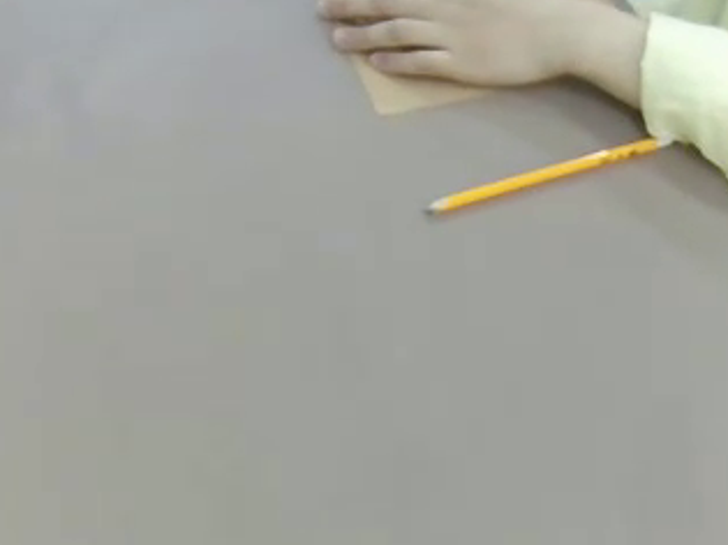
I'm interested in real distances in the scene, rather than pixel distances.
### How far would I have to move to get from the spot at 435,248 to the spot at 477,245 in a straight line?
25 millimeters

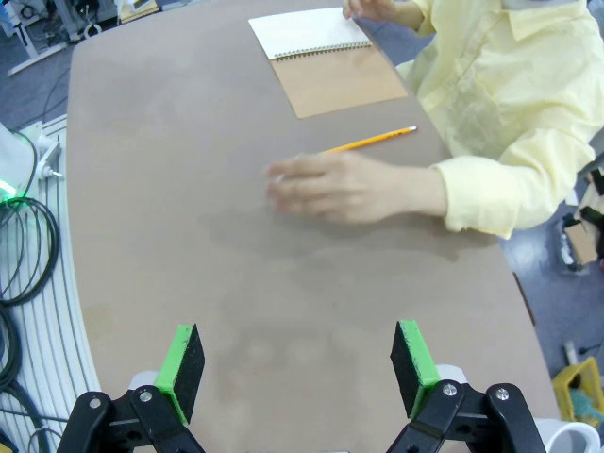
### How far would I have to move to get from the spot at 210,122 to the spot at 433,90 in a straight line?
452 millimeters

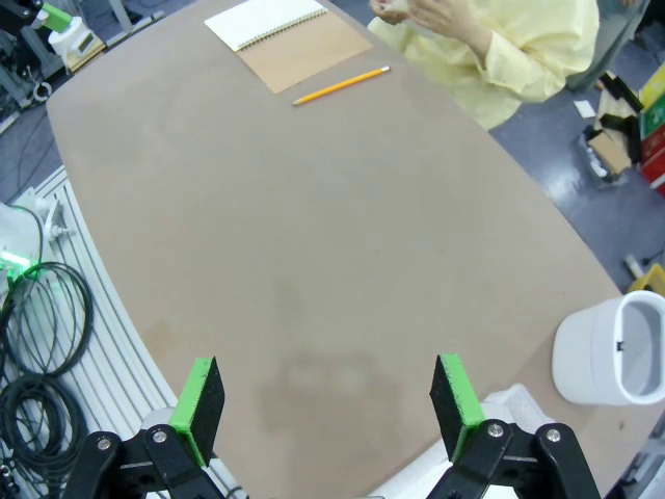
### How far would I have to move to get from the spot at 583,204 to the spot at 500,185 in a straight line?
1435 millimeters

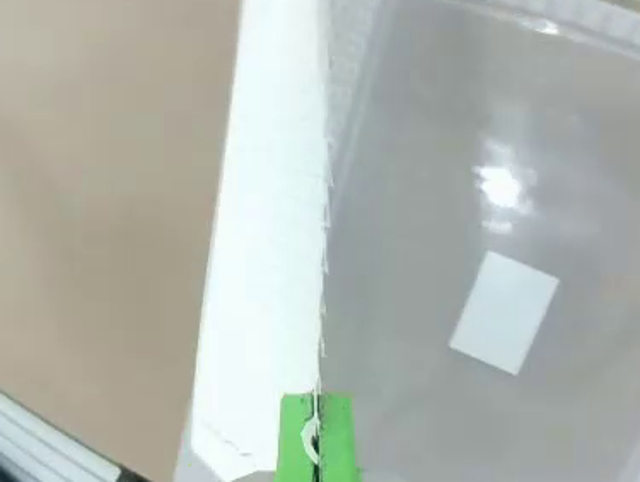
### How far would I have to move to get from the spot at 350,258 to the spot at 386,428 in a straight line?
88 millimeters

